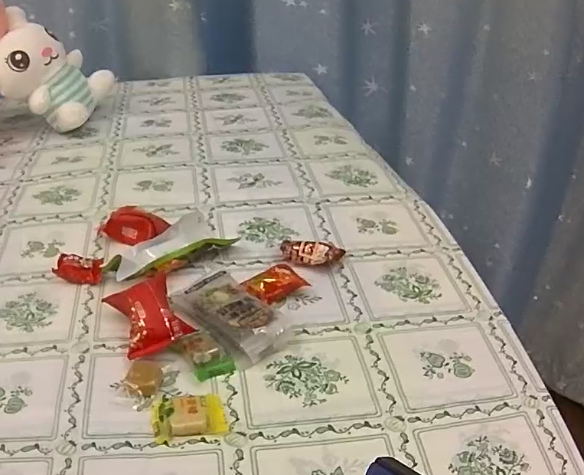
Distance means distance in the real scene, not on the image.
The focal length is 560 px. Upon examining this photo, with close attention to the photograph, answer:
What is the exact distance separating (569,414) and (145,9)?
1.304 meters

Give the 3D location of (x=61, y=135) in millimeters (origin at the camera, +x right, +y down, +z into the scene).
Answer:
(-284, -136, 675)

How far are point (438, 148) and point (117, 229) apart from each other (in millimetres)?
682

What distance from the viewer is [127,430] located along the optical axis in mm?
319

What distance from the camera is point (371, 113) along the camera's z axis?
1005 millimetres

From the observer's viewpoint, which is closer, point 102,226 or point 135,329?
point 135,329

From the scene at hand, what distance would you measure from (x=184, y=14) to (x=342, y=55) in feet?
0.877

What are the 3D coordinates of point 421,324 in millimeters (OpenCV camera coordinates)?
(97, 61, 415)

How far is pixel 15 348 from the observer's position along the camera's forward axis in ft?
1.204

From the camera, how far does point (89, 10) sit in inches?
35.00

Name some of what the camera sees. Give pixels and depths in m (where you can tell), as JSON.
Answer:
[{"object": "white-green pouch", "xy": [172, 251], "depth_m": 0.442}, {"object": "yellow-green candy", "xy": [190, 415], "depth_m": 0.320}, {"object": "clear grey packet", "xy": [232, 313]}, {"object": "white rabbit", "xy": [44, 73], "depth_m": 0.638}, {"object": "large red packet", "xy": [151, 316], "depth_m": 0.369}]

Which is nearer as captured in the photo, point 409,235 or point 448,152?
point 409,235

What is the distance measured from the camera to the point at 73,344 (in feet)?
1.231

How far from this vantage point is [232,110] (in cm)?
74.8

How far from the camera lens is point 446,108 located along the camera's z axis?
95.6 centimetres

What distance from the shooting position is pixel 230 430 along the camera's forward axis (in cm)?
32.5

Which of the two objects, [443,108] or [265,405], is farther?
[443,108]

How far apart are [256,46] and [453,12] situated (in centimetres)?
33.3
